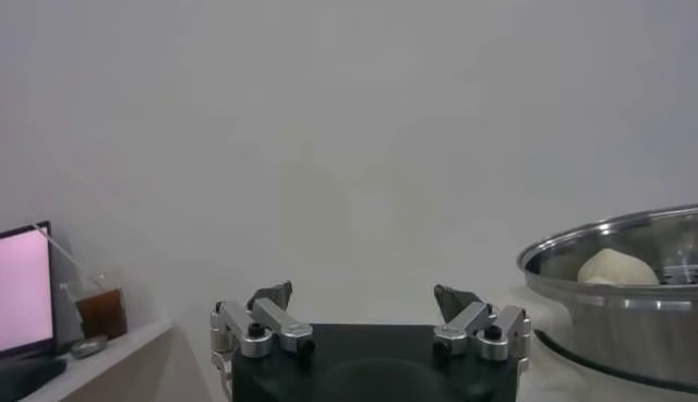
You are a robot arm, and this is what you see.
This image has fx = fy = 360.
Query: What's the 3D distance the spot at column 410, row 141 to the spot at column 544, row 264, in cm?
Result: about 33.8 cm
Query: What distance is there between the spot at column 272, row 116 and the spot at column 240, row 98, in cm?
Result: about 7.4 cm
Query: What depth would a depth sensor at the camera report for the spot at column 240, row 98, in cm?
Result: about 71.5 cm
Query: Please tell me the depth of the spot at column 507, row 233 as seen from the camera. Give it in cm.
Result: about 68.6 cm
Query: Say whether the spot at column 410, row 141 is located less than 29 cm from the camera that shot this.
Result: no
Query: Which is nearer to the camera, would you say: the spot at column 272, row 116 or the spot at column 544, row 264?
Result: the spot at column 544, row 264
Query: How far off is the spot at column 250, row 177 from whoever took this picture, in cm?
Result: about 71.9 cm
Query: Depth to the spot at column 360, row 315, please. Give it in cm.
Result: about 71.4 cm
